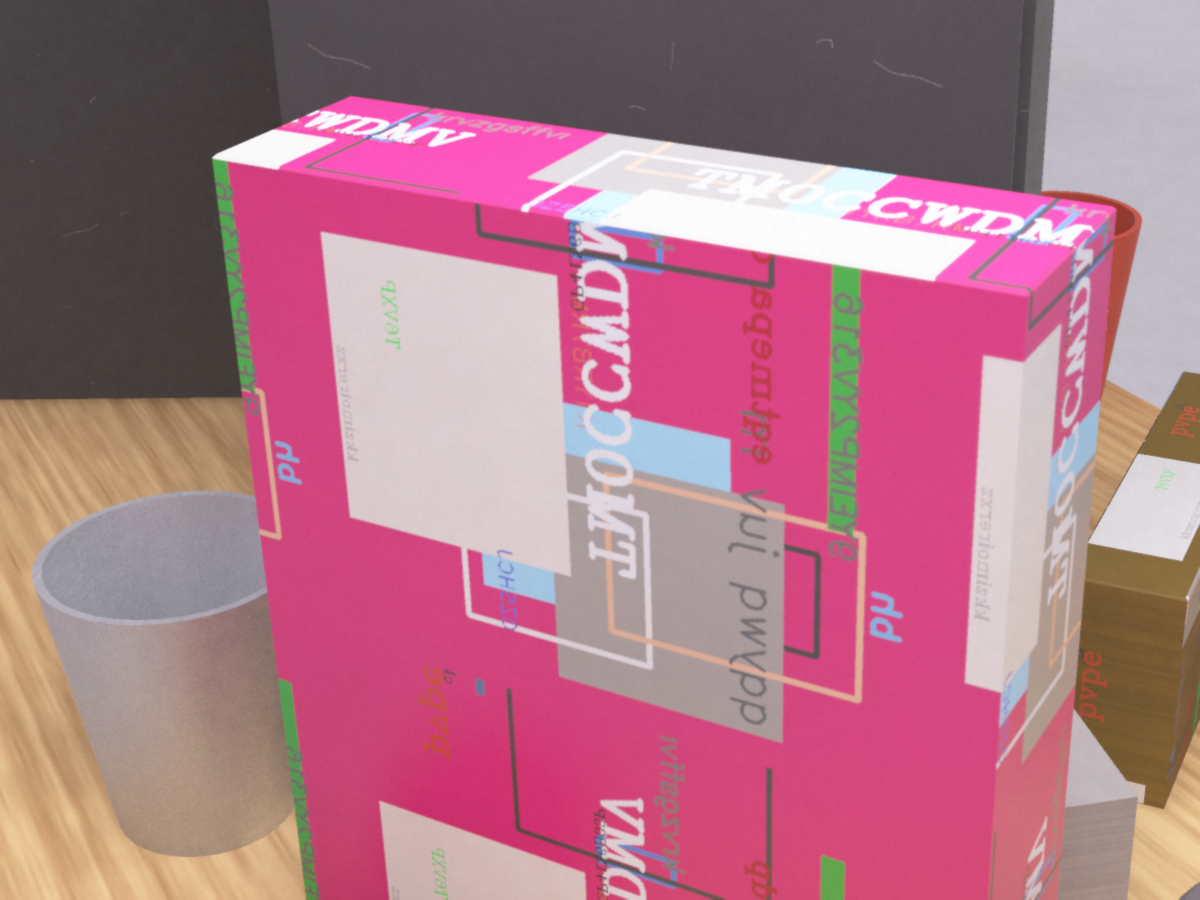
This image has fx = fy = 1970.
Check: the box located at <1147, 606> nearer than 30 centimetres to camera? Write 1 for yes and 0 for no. 0
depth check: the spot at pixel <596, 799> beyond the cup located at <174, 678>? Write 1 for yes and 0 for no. 0
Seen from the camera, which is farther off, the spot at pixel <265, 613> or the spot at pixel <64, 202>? The spot at pixel <64, 202>
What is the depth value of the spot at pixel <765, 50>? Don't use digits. Fifty-six centimetres
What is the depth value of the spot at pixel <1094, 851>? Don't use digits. Fifty-nine centimetres
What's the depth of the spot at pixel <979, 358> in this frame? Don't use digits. Forty centimetres
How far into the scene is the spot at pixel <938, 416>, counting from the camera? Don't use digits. Forty-one centimetres
